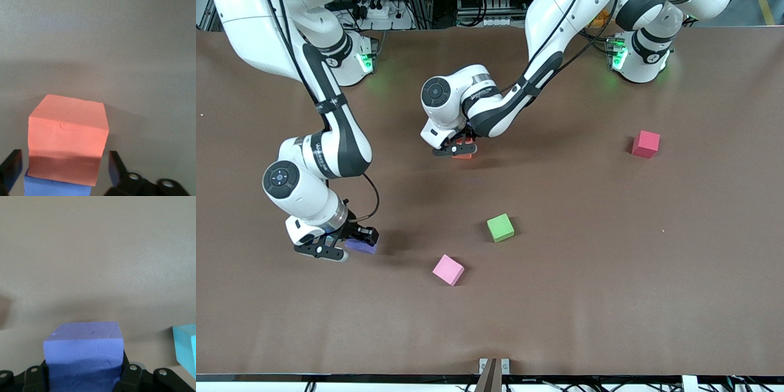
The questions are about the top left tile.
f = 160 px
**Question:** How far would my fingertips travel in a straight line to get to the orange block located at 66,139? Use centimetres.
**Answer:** about 5.4 cm

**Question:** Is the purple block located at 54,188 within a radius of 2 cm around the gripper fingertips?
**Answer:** no

